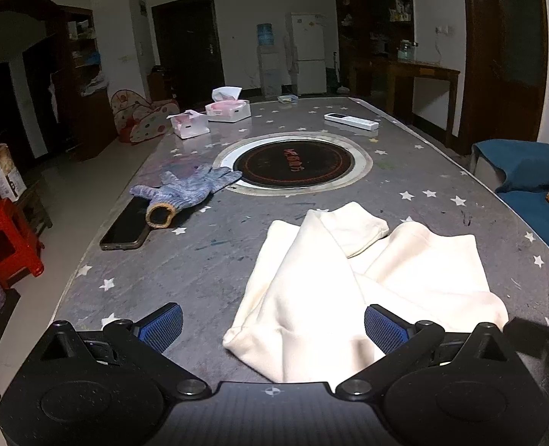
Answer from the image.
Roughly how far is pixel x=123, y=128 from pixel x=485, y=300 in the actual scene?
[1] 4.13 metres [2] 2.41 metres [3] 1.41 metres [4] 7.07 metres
1
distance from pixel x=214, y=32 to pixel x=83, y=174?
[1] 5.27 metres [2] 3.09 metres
2
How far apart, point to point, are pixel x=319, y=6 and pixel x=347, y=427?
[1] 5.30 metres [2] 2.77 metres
1
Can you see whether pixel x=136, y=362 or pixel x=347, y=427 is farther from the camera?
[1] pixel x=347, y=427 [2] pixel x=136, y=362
2
